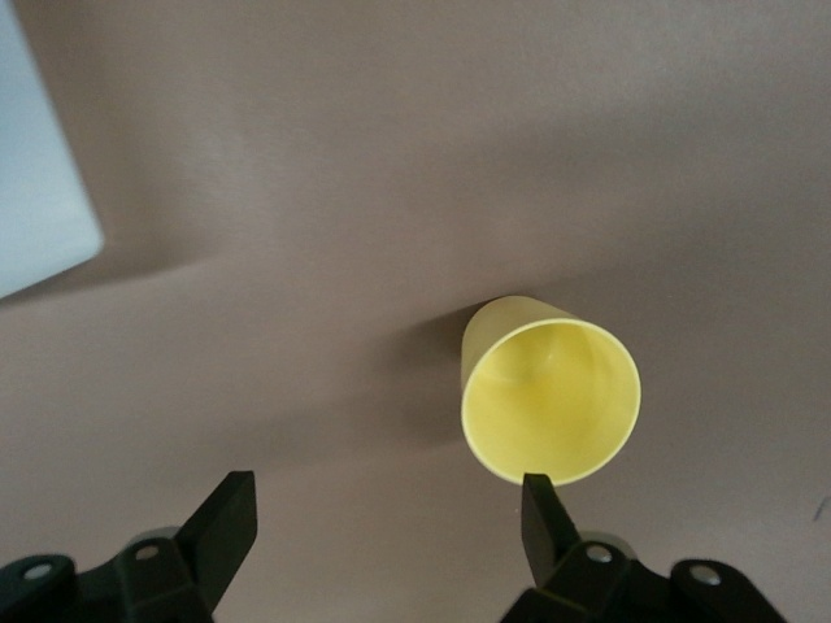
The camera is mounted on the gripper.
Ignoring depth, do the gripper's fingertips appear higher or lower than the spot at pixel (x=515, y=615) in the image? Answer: In the image, the gripper's fingertips appear higher than the spot at pixel (x=515, y=615).
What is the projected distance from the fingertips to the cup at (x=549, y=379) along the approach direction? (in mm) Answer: 111 mm more.
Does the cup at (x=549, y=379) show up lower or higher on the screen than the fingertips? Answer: In the camera image, the cup at (x=549, y=379) appears higher than the fingertips.
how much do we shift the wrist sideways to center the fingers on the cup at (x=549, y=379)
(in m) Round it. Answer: It comes to 0.08 m right.
